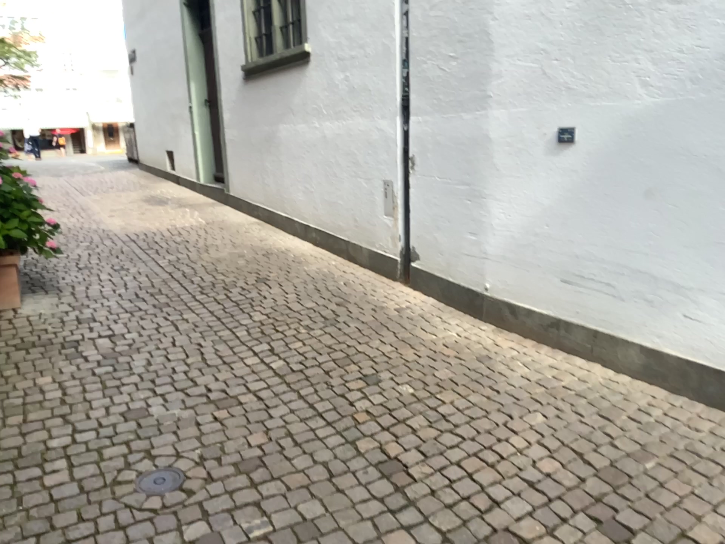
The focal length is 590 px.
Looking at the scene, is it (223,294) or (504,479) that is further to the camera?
(223,294)

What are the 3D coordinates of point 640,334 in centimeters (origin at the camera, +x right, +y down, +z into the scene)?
(144, 32, 302)

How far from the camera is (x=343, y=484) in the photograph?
238cm

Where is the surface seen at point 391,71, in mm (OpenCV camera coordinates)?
(263, -1539, 4535)

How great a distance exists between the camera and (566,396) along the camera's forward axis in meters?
2.93

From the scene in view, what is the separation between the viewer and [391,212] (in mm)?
4816

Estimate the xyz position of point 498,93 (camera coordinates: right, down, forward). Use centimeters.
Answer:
(86, -108, 358)

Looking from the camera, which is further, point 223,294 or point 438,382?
point 223,294

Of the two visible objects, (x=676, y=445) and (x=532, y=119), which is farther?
(x=532, y=119)

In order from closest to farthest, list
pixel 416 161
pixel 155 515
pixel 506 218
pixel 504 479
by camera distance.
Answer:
pixel 155 515
pixel 504 479
pixel 506 218
pixel 416 161

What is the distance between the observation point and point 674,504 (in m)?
2.18

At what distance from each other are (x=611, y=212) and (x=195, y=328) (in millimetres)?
2661

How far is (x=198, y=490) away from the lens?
2316 millimetres

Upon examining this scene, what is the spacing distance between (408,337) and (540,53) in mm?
1818

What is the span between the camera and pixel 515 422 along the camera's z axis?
274 cm

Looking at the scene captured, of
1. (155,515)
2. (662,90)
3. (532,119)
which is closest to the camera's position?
(155,515)

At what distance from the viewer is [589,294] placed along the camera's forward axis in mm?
3244

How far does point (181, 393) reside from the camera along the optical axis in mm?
3100

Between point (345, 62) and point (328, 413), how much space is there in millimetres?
3175

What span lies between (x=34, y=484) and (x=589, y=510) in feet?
6.95

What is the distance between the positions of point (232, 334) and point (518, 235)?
1927 mm

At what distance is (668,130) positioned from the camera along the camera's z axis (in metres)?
2.75

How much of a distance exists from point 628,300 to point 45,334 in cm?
350
